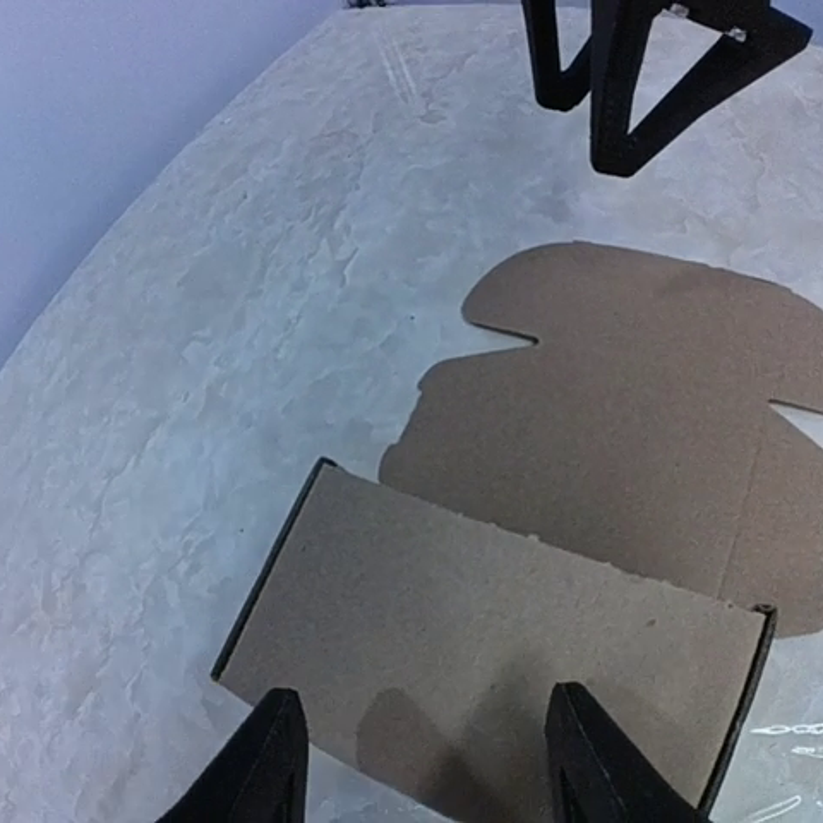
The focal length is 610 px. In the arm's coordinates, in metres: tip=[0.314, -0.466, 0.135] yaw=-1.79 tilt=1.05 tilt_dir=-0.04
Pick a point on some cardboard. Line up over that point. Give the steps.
Cardboard: pixel (626, 441)
Spot straight below the gripper: (453, 718)
Gap right in the picture: about 0.050 m
Gap up in the picture: about 0.105 m
Picture right, in the arm's axes = (cos(yaw), sin(yaw)) = (cos(-1.79), sin(-1.79)) = (-0.217, -0.976)
Picture up, in the arm's axes = (-sin(yaw), cos(yaw)) = (0.976, -0.217)
Move = gap right * picture right + gap up * picture up = 0.050 * (-0.217, -0.976) + 0.105 * (0.976, -0.217) = (0.092, -0.072) m
Target = tip + move = (0.314, -0.466) + (0.092, -0.072) = (0.406, -0.538) m
Distance to move = sqrt(0.092^2 + (-0.072)^2) = 0.117 m
Lined up before moving (within 0.02 m)? 0.117 >= 0.02, so no
